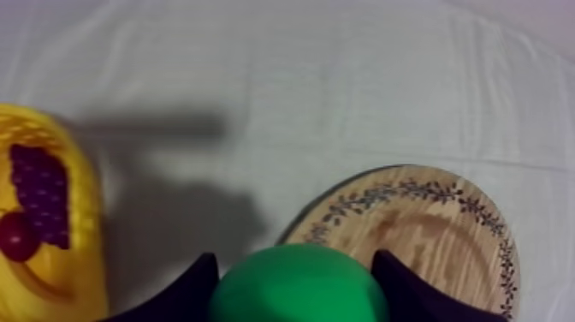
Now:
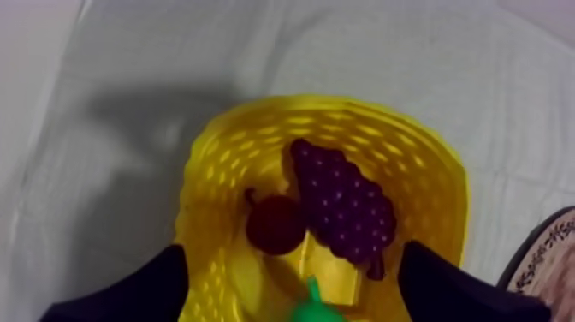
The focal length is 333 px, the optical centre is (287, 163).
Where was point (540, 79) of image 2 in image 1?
[312, 36]
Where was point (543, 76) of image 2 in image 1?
[319, 32]
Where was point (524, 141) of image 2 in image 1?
[280, 115]
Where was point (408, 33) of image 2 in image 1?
[132, 32]
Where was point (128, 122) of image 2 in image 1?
out of view
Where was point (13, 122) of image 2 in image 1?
out of view
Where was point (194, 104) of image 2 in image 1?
out of view
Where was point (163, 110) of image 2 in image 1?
out of view
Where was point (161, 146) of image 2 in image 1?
out of view
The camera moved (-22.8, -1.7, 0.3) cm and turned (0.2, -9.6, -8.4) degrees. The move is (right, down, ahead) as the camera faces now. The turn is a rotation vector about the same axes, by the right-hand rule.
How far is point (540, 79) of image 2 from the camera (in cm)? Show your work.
In image 1: (312, 36)
Lens distortion: too large to triangulate
Depth ≈ 33.0 cm
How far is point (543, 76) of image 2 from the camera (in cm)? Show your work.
In image 1: (319, 32)
Lens distortion: too large to triangulate
Depth ≈ 33.0 cm
